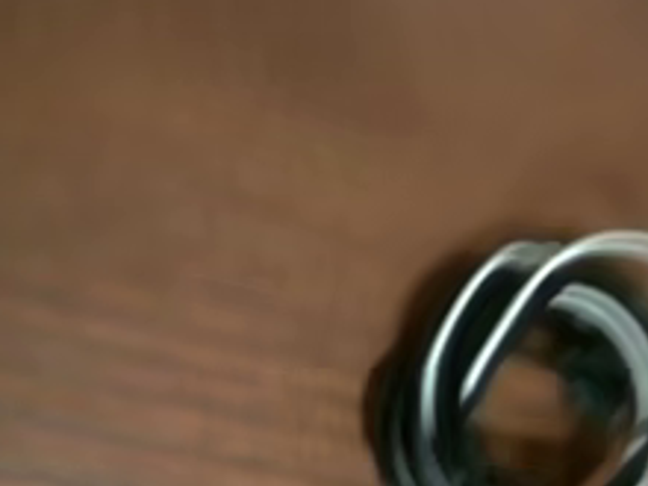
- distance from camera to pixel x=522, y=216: 345 mm
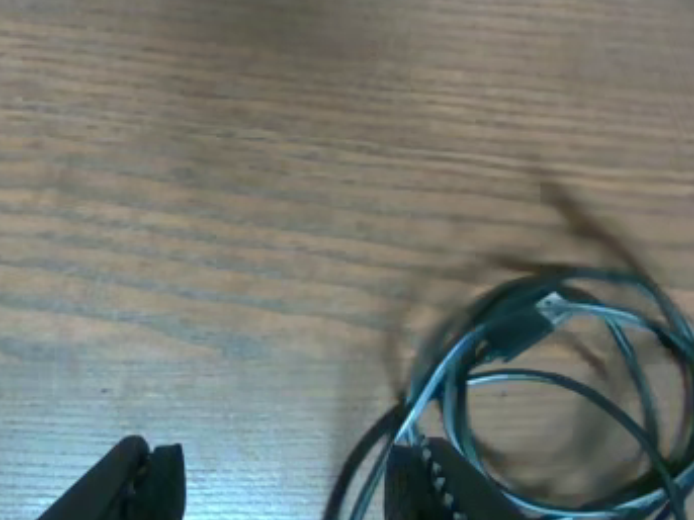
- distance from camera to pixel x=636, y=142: 331 mm
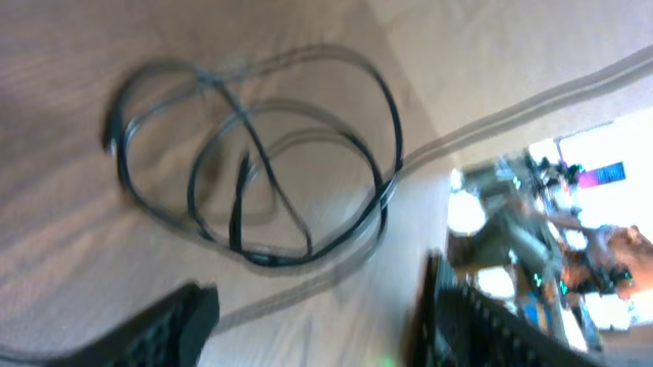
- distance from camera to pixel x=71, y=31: 233 mm
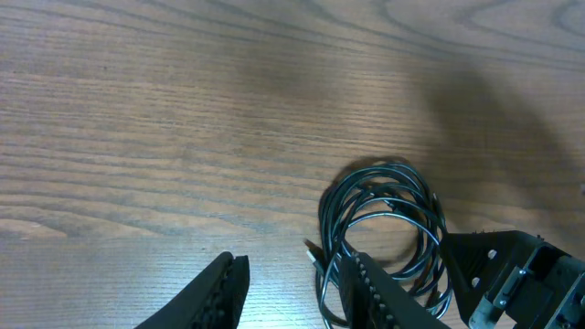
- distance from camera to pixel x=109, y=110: 270 mm
